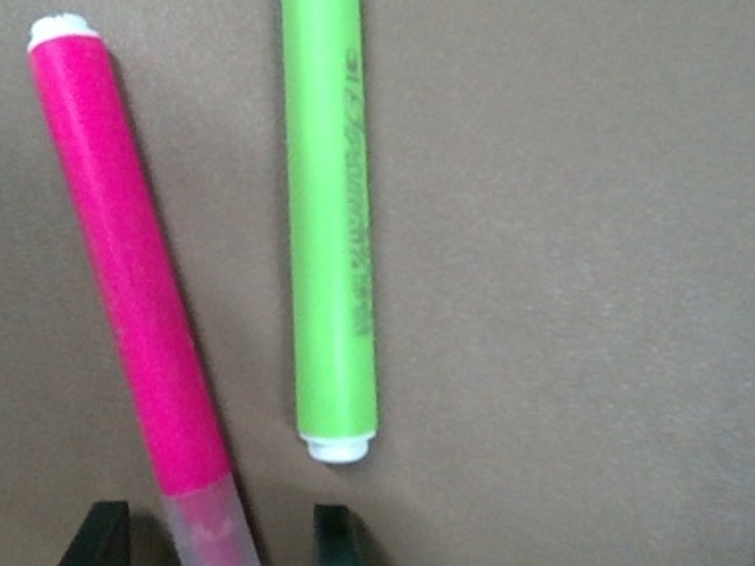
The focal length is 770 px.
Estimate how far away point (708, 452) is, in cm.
14.7
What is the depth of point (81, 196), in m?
0.147
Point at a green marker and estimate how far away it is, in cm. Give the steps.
Location: (330, 225)
Edge pixels: (289, 135), (364, 132)
Size in the image = sqrt((364 - 289)**2 + (135 - 132)**2) = 75 px
Actual size ~ 1.4 cm
Distance = focal length * actual size / size in the image = 770 * 1.4 / 75 = 14.4 cm
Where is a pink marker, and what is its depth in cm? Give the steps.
Location: (89, 127)
Edge pixels: (119, 348), (189, 327)
Size in the image = sqrt((189 - 119)**2 + (348 - 327)**2) = 73 px
Actual size ~ 1.4 cm
Distance = focal length * actual size / size in the image = 770 * 1.4 / 73 = 14.8 cm
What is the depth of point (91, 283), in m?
0.158
